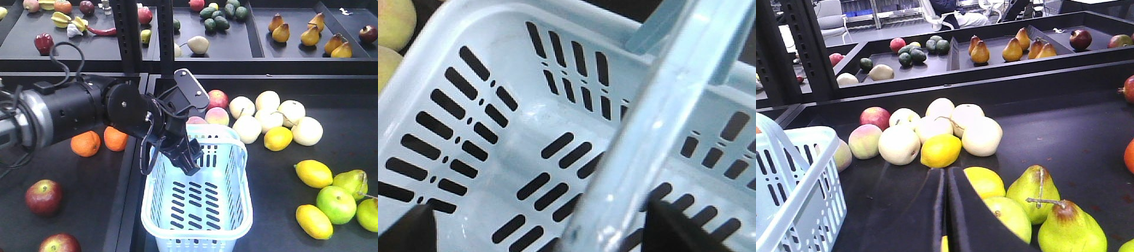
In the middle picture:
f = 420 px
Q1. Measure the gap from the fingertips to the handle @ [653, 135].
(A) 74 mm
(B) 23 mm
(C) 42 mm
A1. C

